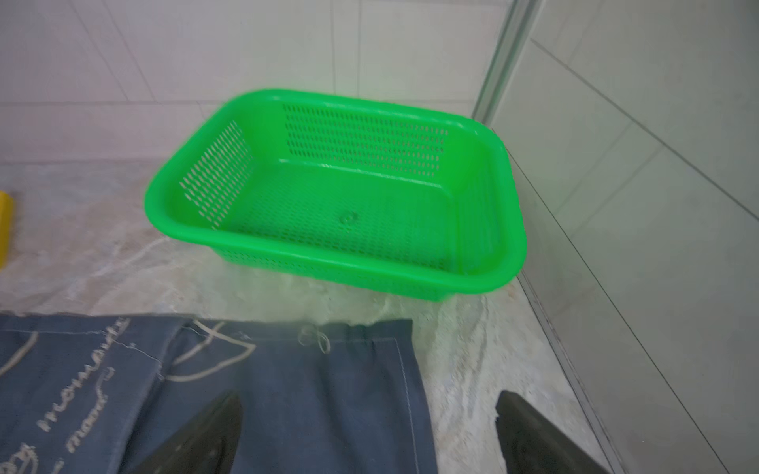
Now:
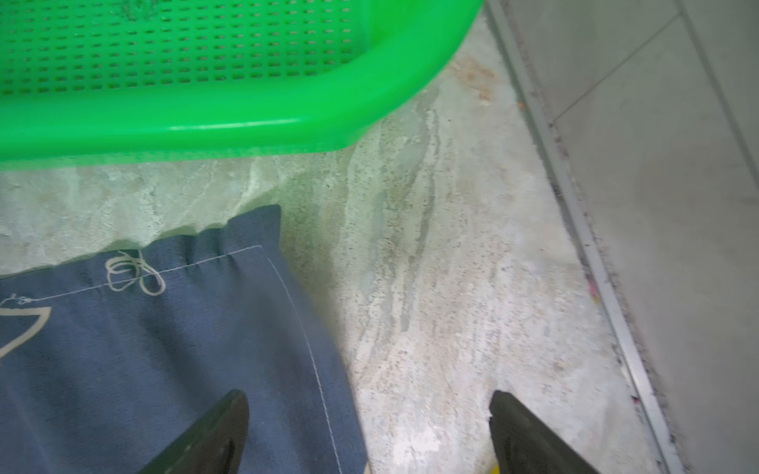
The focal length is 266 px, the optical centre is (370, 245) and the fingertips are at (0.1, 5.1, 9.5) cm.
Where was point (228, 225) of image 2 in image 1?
[374, 325]
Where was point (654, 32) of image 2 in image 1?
[590, 288]
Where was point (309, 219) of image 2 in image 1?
[415, 334]
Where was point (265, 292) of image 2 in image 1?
[386, 367]
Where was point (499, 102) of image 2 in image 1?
[518, 300]
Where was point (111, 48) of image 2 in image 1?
[329, 231]
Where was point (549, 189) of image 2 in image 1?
[552, 351]
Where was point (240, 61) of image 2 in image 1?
[390, 251]
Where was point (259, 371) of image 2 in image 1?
[378, 418]
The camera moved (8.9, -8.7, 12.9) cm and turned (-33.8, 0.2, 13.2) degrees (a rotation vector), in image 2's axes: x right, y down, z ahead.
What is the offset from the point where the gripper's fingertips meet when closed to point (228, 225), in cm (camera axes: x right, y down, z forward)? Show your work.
Same point in image 1: (374, 325)
Lens distortion: small
Corrected for the turn = (374, 325) rotated by (33.8, -0.2, -13.2) degrees = (373, 162)
Parallax in x = 373 - 228 = 145 px
Pixels from centre = 373 - 370 = 3 px
Depth = (focal length * move right - pixels from centre * move ahead) / parallax = (266 * 8.9 - 3 * 12.9) / 145 = (2367.4 - 38.7) / 145 = 2328.7 / 145 = 16.1 cm
Right of the camera = (x - centre x) * depth / focal length = (228 - 370) * 16.1 / 266 = -8.6 cm
Down from the camera = (y - centre y) * depth / focal length = (225 - 245) * 16.1 / 266 = -1.2 cm
From the fingertips = (right, down, depth) - fingertips = (-8.6, -1.2, 16.1) - (0.1, 5.1, 9.5) = (-8.7, -6.3, 6.6) cm
Between the fingers? no
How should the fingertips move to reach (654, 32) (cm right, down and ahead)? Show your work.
Same point in image 1: (590, 288)
Lens distortion: small
Corrected for the turn = (590, 288) rotated by (33.8, -0.2, -13.2) degrees = (606, 62)
Parallax in x = 606 - 654 = -48 px
Pixels from centre = 606 - 370 = 236 px
Depth = (focal length * move right - pixels from centre * move ahead) / parallax = (266 * 8.9 - 236 * 12.9) / (-48) = (2367.4 - 3044.4) / (-48) = -677 / (-48) = 14.1 cm
Right of the camera ~ 15.1 cm
Down from the camera ~ -10.6 cm
From the fingertips = (right, down, depth) - fingertips = (15.1, -10.6, 14.1) - (0.1, 5.1, 9.5) = (15.0, -15.7, 4.6) cm
Between the fingers? no
